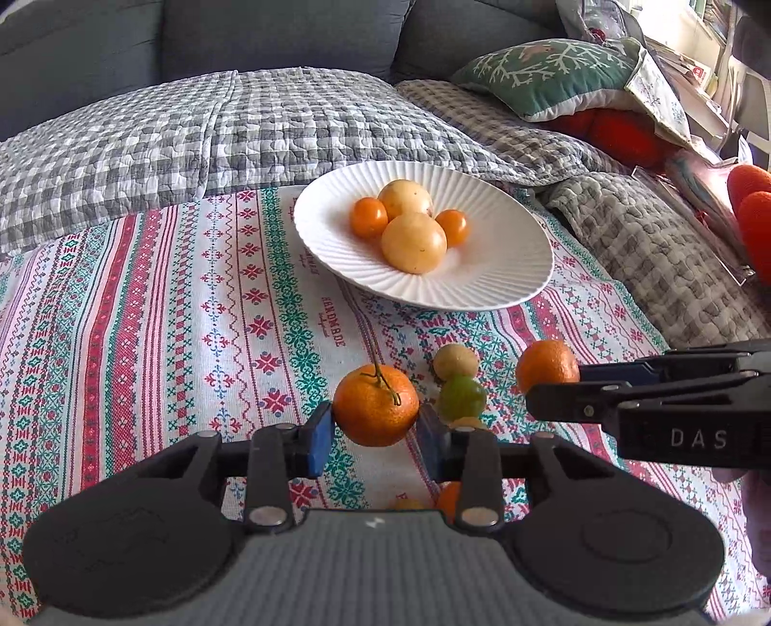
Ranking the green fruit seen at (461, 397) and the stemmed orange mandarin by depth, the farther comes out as the green fruit.
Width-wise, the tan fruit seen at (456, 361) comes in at 2.9 cm.
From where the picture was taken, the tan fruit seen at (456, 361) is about 21.2 cm away.
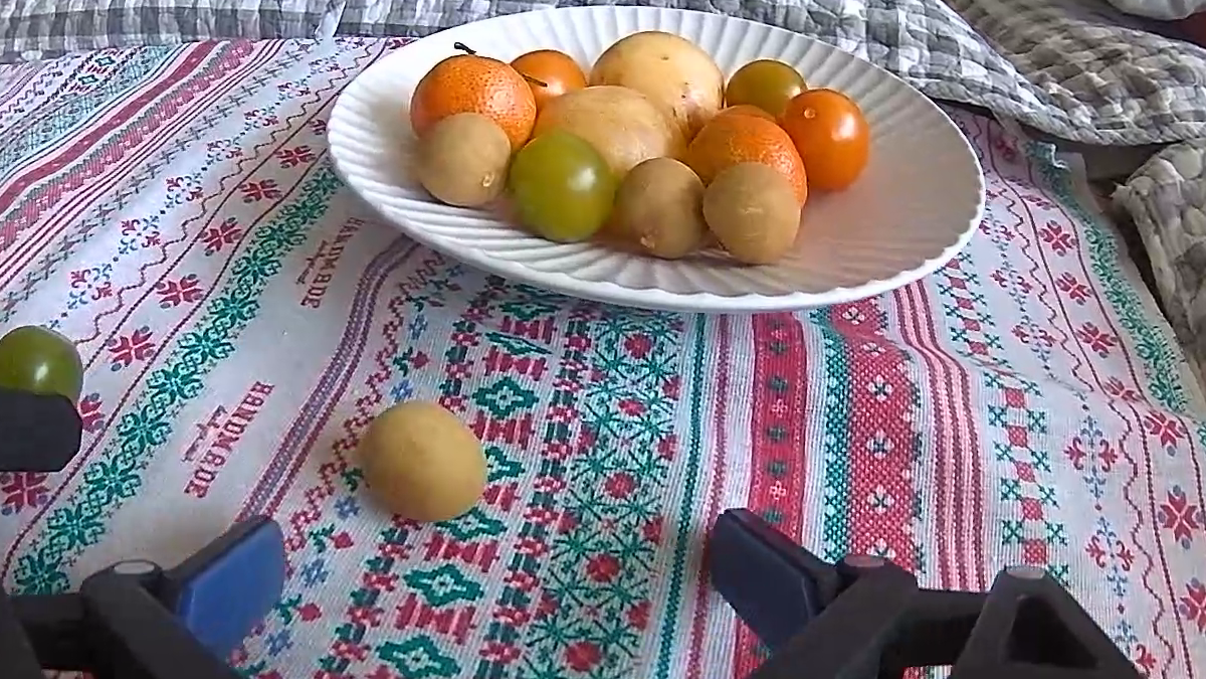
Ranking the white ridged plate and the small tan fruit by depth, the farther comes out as the white ridged plate.
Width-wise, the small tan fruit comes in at 2.6 cm.
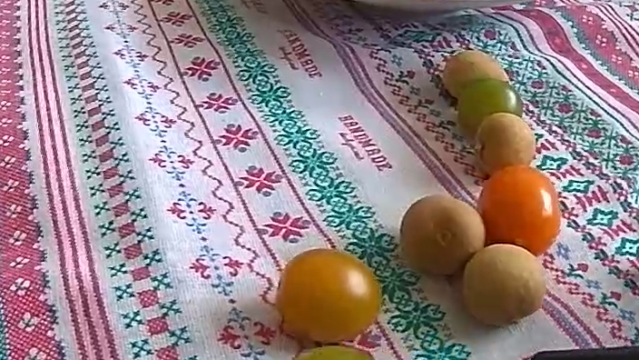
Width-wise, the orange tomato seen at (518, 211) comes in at 2.9 cm.
